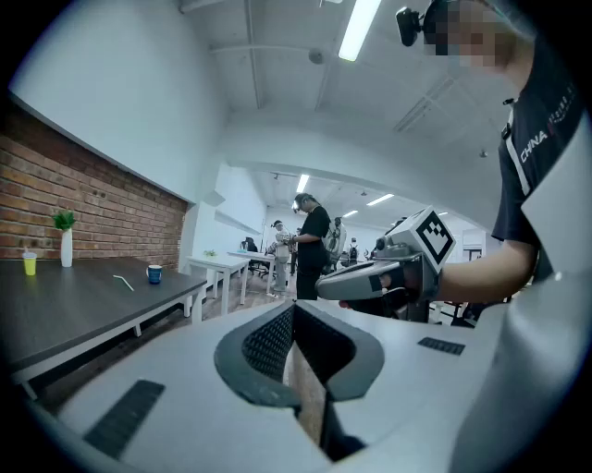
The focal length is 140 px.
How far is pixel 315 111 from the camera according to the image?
1918 millimetres

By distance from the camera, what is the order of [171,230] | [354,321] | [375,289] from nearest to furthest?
1. [354,321]
2. [375,289]
3. [171,230]

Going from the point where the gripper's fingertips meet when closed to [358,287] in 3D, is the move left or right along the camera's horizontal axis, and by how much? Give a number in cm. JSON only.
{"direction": "right", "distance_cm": 6.4}

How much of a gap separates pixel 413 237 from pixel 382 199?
4.842 meters

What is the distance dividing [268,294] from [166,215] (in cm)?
236.3

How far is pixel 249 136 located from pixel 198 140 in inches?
30.05

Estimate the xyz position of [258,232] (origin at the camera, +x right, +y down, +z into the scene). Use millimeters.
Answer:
(-1320, -10, 4935)

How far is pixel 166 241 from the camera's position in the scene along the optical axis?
4.060 feet

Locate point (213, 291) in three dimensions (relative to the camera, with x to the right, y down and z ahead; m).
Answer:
(-1.404, 1.014, 2.091)

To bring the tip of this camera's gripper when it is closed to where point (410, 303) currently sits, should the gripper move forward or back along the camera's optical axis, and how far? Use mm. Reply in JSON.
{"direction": "forward", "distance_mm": 27}

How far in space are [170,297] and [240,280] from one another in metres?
3.167

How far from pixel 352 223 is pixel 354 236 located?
20.87 inches

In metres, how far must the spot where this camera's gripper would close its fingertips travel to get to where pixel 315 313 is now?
0.027

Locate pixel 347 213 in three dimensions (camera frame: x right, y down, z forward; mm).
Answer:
(1970, -710, 5056)

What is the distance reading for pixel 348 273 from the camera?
15.9 cm

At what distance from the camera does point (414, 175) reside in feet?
6.642

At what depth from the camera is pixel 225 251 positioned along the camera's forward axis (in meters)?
3.042

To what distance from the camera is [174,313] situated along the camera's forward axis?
1.280 meters

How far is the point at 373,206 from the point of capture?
451.5 cm

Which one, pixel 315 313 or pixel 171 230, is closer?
pixel 315 313

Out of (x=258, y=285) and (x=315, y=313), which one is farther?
(x=258, y=285)

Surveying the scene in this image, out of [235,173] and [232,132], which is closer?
[232,132]

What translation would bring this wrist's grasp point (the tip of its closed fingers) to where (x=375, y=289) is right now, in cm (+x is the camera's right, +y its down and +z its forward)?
(8.3, 1.2, 3.0)

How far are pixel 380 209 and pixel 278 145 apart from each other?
14.223ft

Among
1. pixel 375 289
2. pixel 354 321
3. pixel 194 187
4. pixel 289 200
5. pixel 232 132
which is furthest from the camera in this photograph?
pixel 289 200

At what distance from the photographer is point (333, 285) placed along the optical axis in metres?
0.154

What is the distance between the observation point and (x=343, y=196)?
175.27 inches
